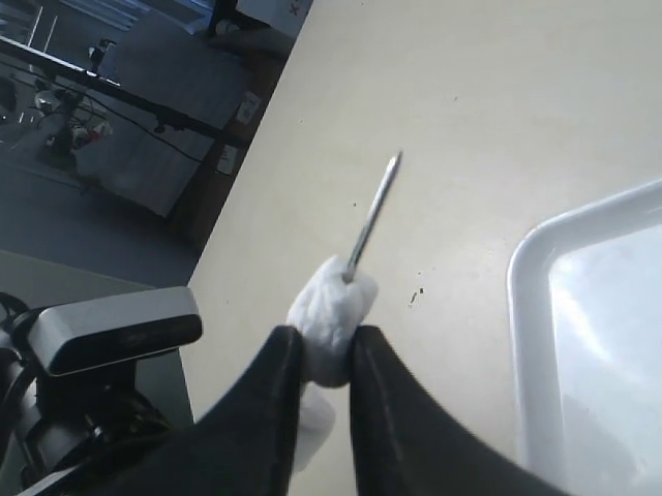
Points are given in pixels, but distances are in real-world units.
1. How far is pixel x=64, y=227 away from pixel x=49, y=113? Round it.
roughly 113 cm
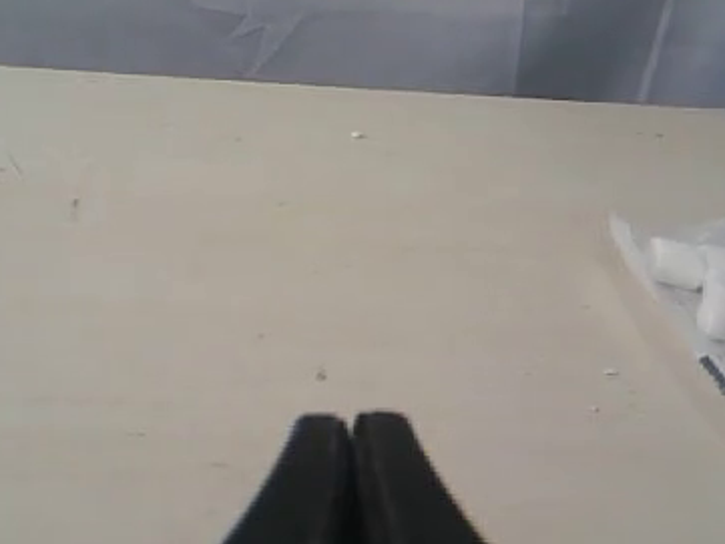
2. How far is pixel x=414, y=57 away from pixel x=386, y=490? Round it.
roughly 72 cm
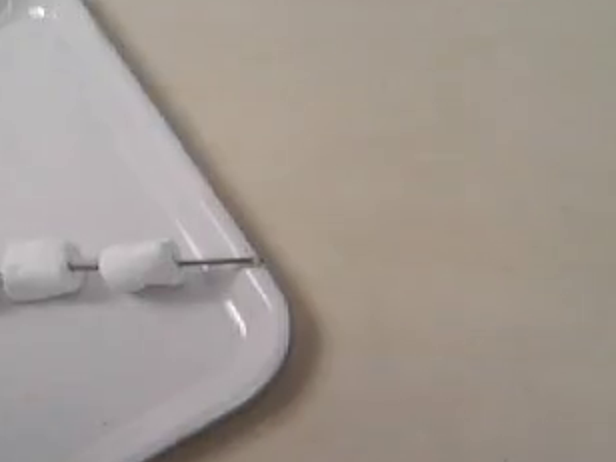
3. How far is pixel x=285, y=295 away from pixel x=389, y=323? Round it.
roughly 4 cm
